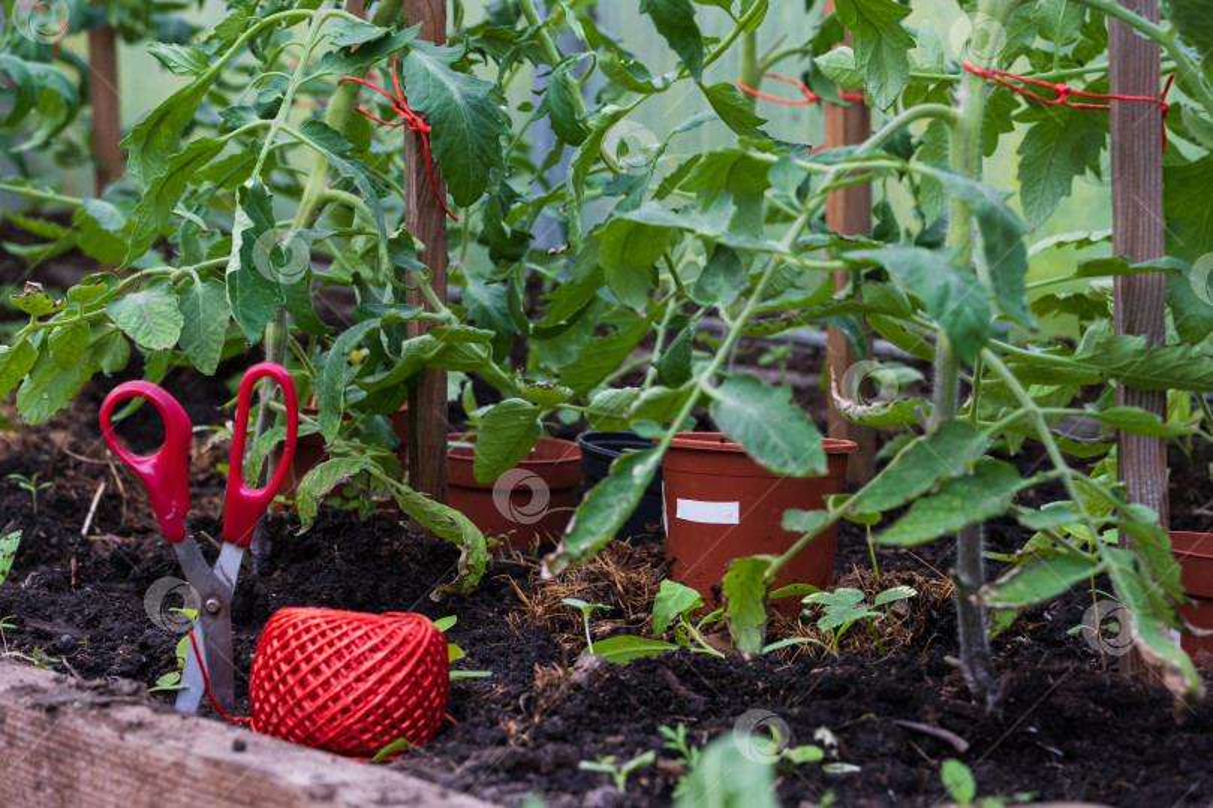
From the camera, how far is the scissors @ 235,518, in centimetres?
81.9 cm.

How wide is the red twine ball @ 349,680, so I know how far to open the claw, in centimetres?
9.8 cm.

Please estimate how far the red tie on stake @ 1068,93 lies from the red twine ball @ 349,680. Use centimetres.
51.0 cm.

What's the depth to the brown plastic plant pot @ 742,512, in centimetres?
94.7 cm.

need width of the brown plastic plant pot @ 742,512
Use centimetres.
10.7 cm.

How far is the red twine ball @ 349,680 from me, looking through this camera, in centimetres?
77.0 cm.

